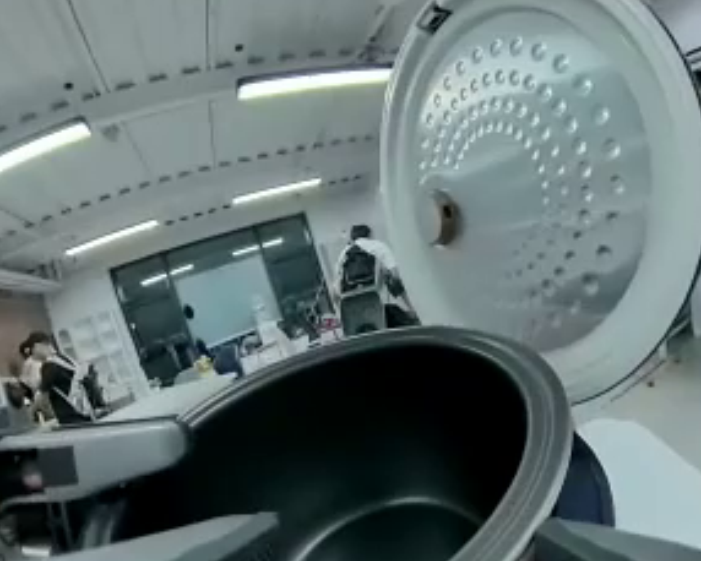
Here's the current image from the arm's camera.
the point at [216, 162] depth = 430 cm.
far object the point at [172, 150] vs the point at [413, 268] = The point at [172, 150].
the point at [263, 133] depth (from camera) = 393 cm.
